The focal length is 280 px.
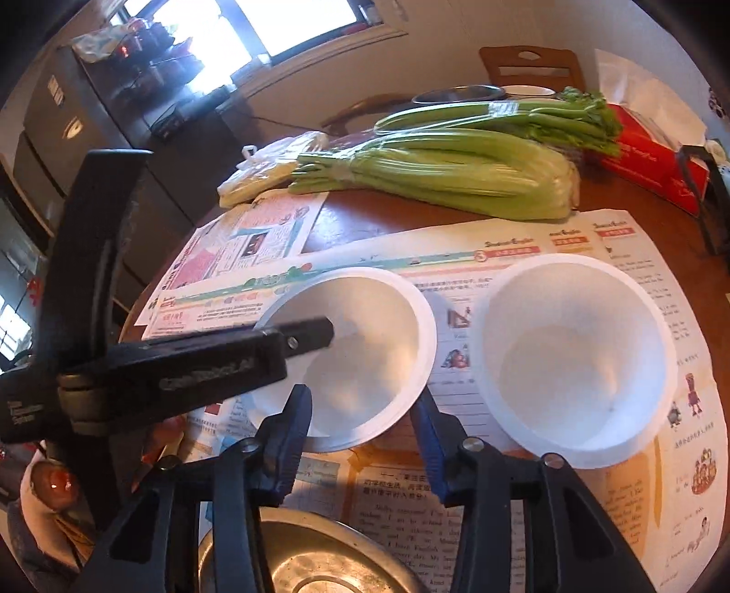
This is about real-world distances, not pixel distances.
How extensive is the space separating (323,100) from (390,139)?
103.5cm

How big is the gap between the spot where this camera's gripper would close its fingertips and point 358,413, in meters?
0.030

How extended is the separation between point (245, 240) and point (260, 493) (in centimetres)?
38.4

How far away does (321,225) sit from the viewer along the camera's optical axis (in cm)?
32.0

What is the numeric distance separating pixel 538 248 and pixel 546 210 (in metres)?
0.036

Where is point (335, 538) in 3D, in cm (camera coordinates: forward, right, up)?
(9.2, -1.1, -9.3)

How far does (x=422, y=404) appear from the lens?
0.333ft

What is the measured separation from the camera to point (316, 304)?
17.2 centimetres

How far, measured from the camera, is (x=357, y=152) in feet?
0.943

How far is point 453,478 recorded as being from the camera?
0.220 ft

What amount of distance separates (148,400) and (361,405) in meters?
0.116

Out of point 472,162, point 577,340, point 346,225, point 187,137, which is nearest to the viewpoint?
point 577,340

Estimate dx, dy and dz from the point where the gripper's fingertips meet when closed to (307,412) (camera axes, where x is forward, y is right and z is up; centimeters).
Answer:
(-1.8, -2.4, -0.2)

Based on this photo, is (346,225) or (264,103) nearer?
(346,225)

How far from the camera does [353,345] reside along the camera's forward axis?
0.578 feet

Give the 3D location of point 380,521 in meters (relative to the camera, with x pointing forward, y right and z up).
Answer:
(0.123, 0.010, -0.109)

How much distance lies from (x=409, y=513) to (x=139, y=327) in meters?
0.516

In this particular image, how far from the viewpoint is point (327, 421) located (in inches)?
6.09

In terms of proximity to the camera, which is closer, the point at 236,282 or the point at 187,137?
the point at 236,282

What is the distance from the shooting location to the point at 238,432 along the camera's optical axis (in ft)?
0.621

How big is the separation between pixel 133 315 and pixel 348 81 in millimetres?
1180

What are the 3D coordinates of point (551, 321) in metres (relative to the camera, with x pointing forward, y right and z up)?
(0.143, 0.116, -0.001)

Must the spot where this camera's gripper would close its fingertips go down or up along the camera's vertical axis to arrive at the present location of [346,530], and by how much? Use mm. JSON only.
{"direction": "down", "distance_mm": 52}

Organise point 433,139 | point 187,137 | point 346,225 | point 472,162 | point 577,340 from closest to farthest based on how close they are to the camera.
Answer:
1. point 577,340
2. point 472,162
3. point 433,139
4. point 346,225
5. point 187,137

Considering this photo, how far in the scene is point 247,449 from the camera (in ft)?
0.242

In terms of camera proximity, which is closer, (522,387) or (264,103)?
(522,387)

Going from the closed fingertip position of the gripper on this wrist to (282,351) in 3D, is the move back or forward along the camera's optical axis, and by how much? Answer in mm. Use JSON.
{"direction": "back", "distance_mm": 31}
